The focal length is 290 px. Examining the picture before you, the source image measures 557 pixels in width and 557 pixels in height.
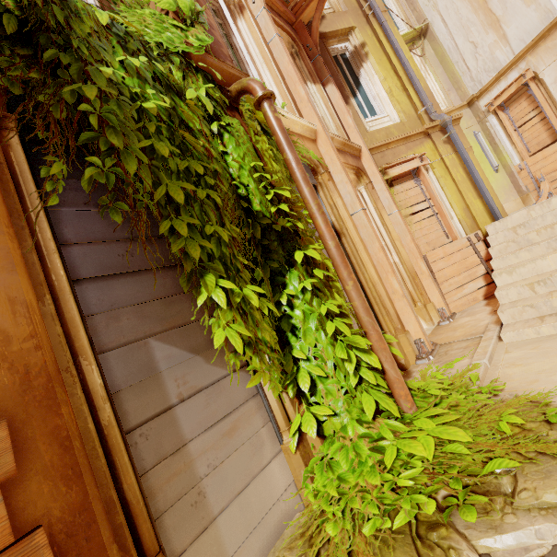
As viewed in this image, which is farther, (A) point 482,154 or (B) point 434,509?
(A) point 482,154

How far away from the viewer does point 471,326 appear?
5.61 m

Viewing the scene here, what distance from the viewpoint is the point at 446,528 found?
1789 millimetres

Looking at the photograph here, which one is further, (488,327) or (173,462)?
(488,327)

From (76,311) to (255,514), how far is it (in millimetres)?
2034

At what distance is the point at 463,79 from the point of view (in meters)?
11.2

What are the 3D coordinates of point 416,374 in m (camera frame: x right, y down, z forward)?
(2.14, 1.48, 4.54)

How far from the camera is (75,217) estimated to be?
2252 mm

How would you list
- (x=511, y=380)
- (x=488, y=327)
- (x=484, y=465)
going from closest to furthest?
(x=484, y=465)
(x=511, y=380)
(x=488, y=327)

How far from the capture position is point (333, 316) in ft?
10.3

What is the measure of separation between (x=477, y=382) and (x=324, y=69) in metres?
7.84

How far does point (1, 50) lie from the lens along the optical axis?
191cm

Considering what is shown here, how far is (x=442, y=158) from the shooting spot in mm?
7730

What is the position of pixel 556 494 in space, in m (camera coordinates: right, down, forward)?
(1.62, 1.25, 1.70)

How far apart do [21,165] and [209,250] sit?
1365 millimetres

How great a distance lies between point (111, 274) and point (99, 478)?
1324 mm

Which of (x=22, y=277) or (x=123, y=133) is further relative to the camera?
(x=123, y=133)

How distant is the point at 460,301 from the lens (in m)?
7.05

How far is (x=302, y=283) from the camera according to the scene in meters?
2.95

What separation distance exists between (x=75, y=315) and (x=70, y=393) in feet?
1.58

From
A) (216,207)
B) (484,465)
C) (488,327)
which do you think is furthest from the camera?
(488,327)

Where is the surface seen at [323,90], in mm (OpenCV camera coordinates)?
(1168, -4840, 7508)

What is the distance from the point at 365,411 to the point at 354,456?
37 cm
